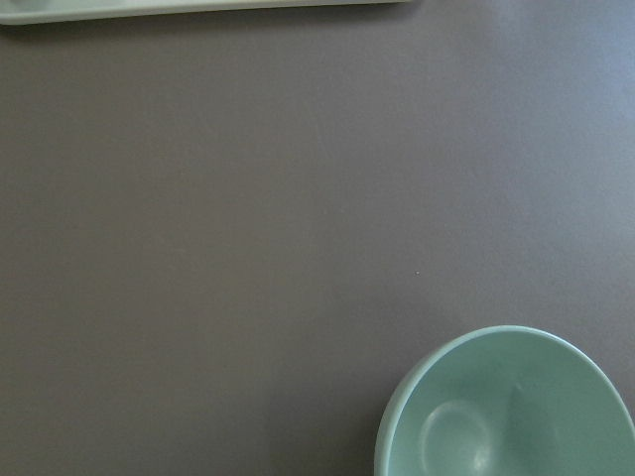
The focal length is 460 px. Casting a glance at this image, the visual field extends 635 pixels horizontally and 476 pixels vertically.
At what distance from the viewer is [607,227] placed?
32.9 centimetres

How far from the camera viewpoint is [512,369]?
26.8 centimetres

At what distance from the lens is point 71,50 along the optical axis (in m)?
0.27

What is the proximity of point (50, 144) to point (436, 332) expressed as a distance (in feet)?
0.82

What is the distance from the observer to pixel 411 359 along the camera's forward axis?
10.90 inches

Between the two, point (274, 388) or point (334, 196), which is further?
point (334, 196)

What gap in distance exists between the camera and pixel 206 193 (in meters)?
0.27

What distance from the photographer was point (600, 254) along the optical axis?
322 millimetres

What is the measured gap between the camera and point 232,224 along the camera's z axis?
0.888ft

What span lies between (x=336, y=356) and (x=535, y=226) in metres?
0.17

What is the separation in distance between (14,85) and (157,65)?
7.9 cm

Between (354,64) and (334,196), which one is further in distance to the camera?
(354,64)

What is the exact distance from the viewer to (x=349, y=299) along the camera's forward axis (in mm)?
276

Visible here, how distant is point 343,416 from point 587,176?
0.24 meters

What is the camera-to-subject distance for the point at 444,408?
0.891 ft

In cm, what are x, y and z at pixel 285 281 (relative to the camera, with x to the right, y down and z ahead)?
(-1.9, 2.4, 27.0)

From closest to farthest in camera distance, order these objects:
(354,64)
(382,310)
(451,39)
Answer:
(382,310)
(354,64)
(451,39)

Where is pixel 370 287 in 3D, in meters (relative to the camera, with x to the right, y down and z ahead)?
(0.032, 0.028, 0.281)

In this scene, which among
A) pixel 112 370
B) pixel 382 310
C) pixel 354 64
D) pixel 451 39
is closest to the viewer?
pixel 112 370

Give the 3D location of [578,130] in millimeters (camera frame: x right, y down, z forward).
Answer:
(193, -82, 342)

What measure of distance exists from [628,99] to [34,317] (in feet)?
1.43

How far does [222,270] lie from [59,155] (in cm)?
11.1

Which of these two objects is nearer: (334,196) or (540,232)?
(334,196)
